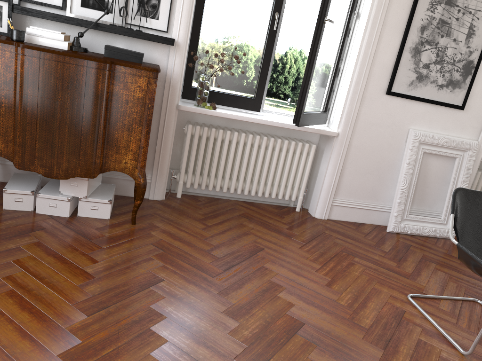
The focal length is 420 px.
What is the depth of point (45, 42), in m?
2.954
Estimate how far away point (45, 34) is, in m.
2.951
